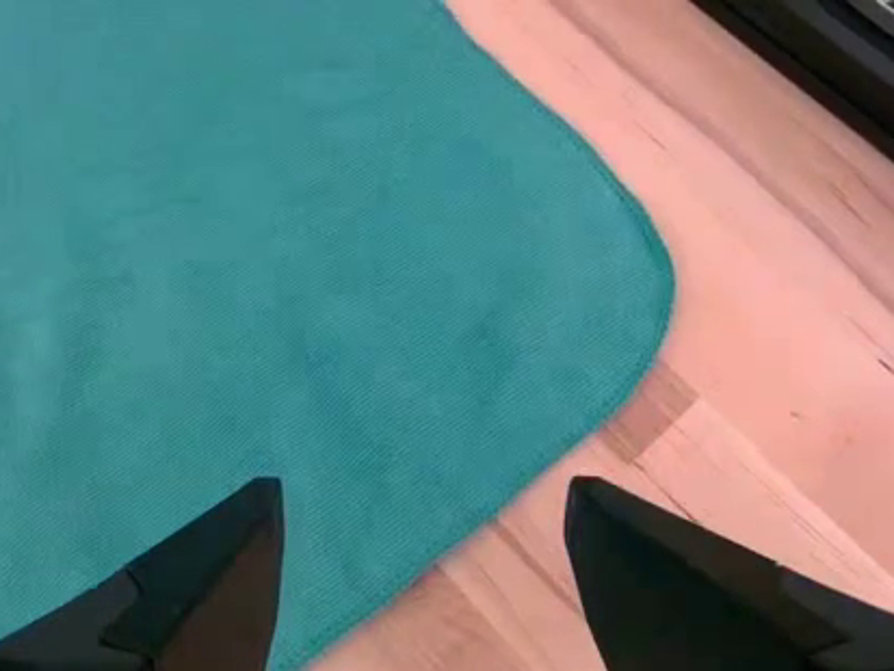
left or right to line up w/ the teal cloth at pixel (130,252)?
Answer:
left
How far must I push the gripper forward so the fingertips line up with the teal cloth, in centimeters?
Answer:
13 centimetres
